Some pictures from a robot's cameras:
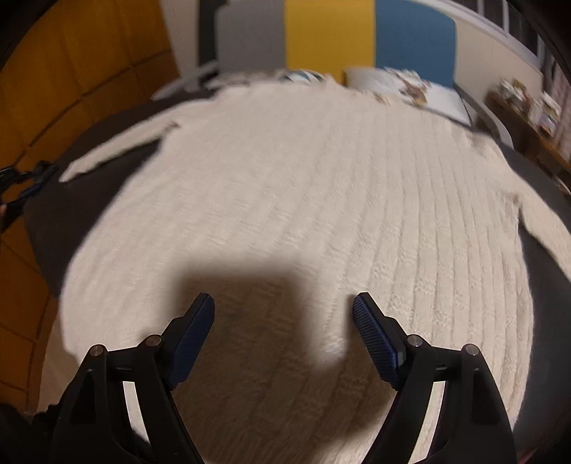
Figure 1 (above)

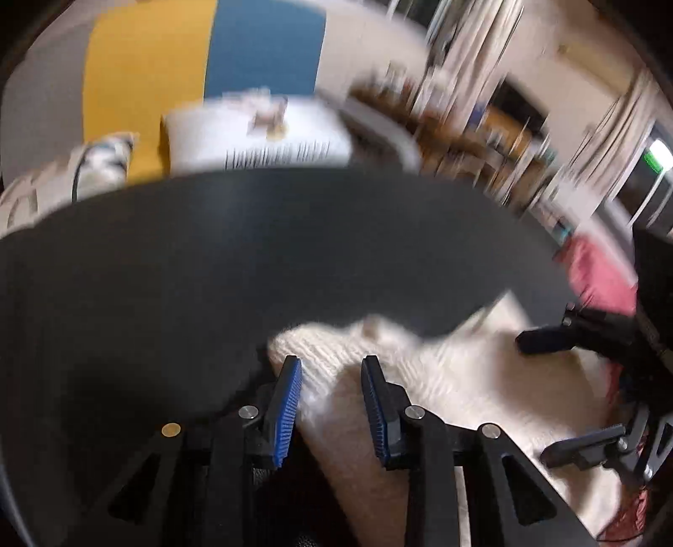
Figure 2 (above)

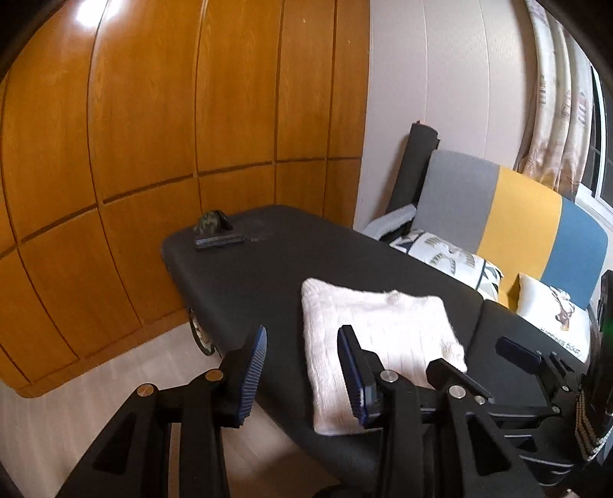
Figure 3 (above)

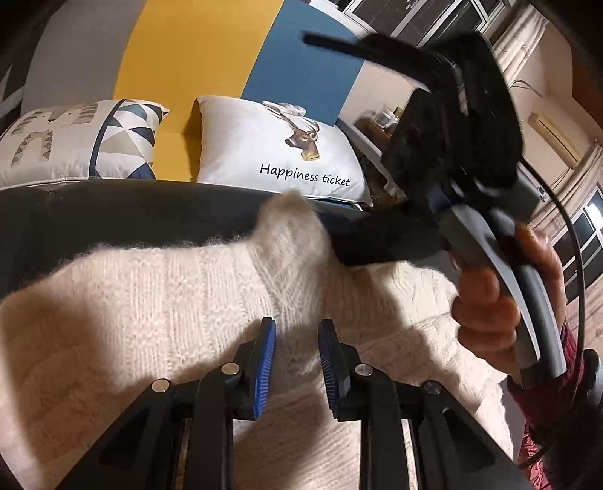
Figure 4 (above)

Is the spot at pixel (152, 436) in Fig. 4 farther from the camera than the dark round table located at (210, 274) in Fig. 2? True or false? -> false
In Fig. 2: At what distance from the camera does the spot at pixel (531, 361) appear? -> 18.1 cm
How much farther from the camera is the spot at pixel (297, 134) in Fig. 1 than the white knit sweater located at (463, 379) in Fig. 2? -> 4.5 cm
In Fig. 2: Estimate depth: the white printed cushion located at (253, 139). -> 52.4 cm
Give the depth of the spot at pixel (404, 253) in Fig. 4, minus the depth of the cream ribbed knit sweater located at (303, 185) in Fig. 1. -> -2.2 cm
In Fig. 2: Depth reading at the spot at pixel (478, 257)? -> 29.1 cm
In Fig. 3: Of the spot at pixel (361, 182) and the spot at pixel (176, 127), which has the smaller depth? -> the spot at pixel (176, 127)
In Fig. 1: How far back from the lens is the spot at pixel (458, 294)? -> 10.6 cm
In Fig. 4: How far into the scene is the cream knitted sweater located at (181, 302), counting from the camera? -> 10.1 cm
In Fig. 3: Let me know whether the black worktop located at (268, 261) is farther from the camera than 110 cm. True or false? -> false
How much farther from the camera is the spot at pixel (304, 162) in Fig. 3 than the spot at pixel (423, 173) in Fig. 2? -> 68.3 cm
